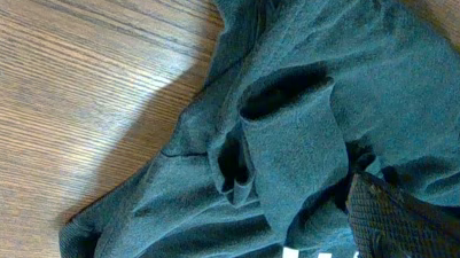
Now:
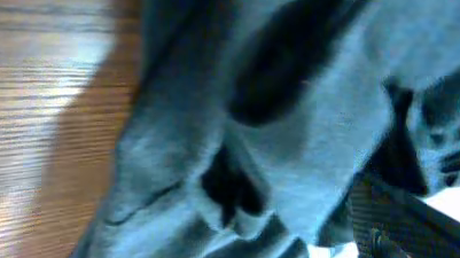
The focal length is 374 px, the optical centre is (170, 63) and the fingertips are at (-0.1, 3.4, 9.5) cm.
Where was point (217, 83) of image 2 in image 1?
[237, 94]
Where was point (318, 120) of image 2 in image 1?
[289, 136]
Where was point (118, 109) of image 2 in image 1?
[186, 99]
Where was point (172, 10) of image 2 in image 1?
[229, 56]
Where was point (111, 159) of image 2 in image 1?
[176, 121]
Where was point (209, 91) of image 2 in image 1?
[233, 97]
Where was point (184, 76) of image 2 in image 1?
[224, 88]
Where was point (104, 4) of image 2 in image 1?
[196, 43]
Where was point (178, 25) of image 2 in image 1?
[230, 64]
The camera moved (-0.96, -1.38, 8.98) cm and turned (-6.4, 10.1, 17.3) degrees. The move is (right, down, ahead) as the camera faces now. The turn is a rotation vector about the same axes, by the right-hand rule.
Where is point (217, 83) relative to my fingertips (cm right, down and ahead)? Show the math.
In image 1: (237, 94)
Lens distortion: small
Without the rotation = (237, 94) rotated by (6.4, -10.1, -17.3) degrees = (171, 41)
Disparity in x = 171 - 217 = -46 px
Pixels from centre = 171 - 170 = 1 px
Depth = (focal length · move right - pixels from centre · move ahead) / disparity = (374 · (-0.96) - 1 · 8.98) / (-46) = (-359.04 - 8.98) / (-46) = -368.02 / (-46) = 8.0 cm
Right of the camera = (x - centre x) · depth / focal length = (217 - 170) · 8.0 / 374 = 1.0 cm
Down from the camera = (y - centre y) · depth / focal length = (83 - 63) · 8.0 / 374 = 0.4 cm
Offset = (right, down, depth) - fingertips = (1.0, 0.4, 8.0) - (-0.1, 3.4, 9.5) = (1.1, -3.0, -1.5) cm
Would the fingertips close on that exact spot? no
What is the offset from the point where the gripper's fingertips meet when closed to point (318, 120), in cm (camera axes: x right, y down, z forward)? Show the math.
In image 1: (289, 136)
Lens distortion: small
Without the rotation = (289, 136) rotated by (6.4, -10.1, -17.3) degrees = (229, 65)
Disparity in x = 229 - 318 = -89 px
Pixels from centre = 229 - 170 = 59 px
Depth = (focal length · move right - pixels from centre · move ahead) / disparity = (374 · (-0.96) - 59 · 8.98) / (-89) = (-359.04 - 529.82) / (-89) = -888.86 / (-89) = 10.0 cm
Right of the camera = (x - centre x) · depth / focal length = (318 - 170) · 10.0 / 374 = 4.0 cm
Down from the camera = (y - centre y) · depth / focal length = (120 - 63) · 10.0 / 374 = 1.5 cm
Offset = (right, down, depth) - fingertips = (4.0, 1.5, 10.0) - (-0.1, 3.4, 9.5) = (4.1, -1.9, 0.5) cm
Would the fingertips close on that exact spot? maybe
